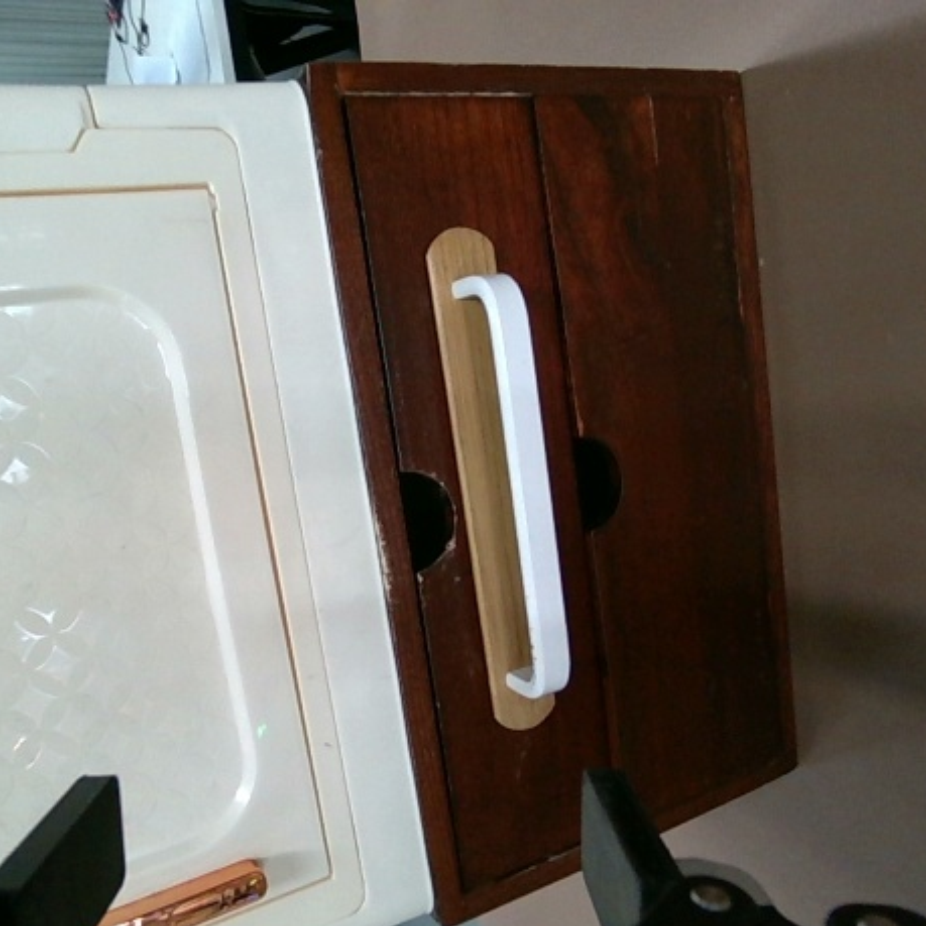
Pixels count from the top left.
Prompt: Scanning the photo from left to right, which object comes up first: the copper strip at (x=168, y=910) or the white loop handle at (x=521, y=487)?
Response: the copper strip

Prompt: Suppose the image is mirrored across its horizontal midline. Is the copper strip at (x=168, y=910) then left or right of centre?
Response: left

